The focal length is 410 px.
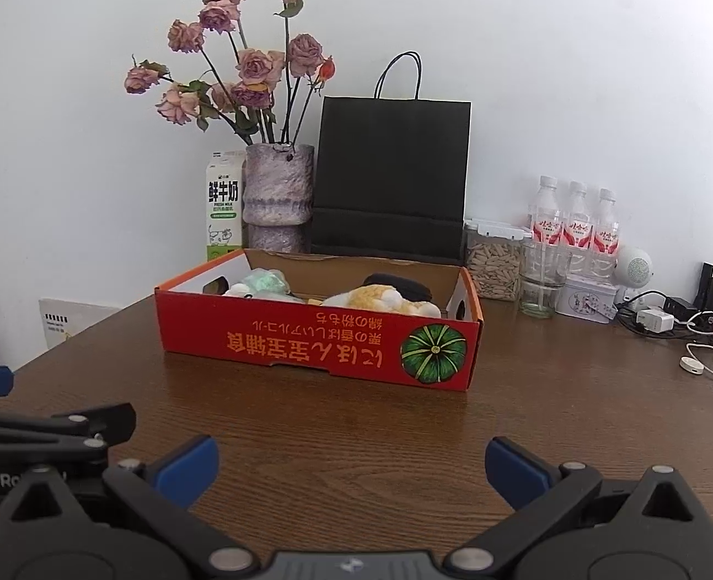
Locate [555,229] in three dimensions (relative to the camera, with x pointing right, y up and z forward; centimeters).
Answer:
(34.5, 11.3, 65.2)

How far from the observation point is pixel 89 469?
0.252 feet

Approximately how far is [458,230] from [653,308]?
1.454ft

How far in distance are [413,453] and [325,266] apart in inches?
13.72

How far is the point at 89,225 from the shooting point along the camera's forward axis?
92.2 cm

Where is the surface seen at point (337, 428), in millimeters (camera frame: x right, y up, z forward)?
(-14, -103, 294)

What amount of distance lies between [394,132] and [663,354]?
21.20 inches

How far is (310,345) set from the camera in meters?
0.37

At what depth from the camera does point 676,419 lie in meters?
0.31

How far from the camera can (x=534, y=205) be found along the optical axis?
66.2 centimetres

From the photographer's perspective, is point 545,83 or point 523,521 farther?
point 545,83

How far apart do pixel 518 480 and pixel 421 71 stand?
0.75m

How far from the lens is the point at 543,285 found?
57.6 centimetres

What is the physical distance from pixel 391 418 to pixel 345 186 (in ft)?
1.46

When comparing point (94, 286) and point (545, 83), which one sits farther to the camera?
point (94, 286)

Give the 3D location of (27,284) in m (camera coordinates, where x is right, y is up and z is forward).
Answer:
(-1.085, 0.060, 1.037)

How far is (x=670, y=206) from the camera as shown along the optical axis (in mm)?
630

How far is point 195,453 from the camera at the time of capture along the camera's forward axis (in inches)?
3.96

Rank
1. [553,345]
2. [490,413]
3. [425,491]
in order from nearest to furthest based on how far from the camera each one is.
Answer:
[425,491] < [490,413] < [553,345]

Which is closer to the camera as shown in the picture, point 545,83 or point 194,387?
point 194,387

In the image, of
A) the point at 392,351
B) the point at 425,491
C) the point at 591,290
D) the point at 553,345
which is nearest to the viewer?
the point at 425,491

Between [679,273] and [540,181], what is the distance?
1.205 ft

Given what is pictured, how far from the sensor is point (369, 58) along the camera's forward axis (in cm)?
69.4
